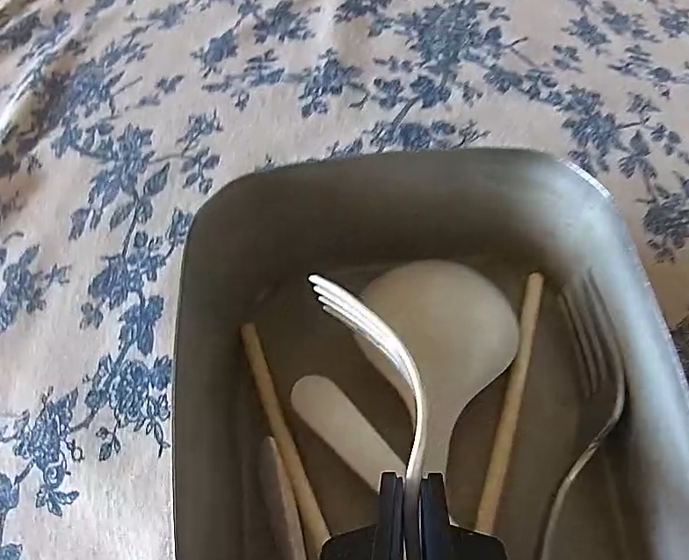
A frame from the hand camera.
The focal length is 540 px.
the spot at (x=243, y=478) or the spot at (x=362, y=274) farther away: the spot at (x=362, y=274)
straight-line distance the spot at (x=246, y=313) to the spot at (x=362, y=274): 4.2 cm
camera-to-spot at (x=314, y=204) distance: 16.8 cm
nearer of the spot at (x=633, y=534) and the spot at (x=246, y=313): the spot at (x=633, y=534)
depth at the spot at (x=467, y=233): 18.0 cm
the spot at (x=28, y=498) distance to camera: 15.9 cm
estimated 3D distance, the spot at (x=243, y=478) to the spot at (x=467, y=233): 10.8 cm
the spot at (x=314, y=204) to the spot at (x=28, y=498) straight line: 14.4 cm
